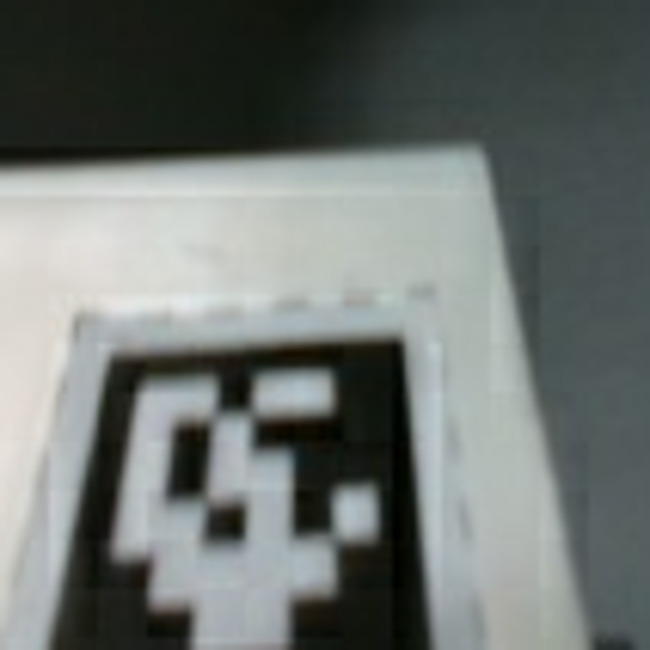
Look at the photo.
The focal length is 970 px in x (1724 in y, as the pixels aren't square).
Is pixel x=512, y=9 less than 0.18 m out from the lens?
A) Yes
B) No
Answer:
A
how far away is pixel x=616, y=82 from the camera in this shot
A) 0.043 m
B) 0.111 m
C) 0.069 m
Answer:
B
From the camera, how far is pixel x=567, y=413?
A) 0.123 m
B) 0.073 m
Answer:
A
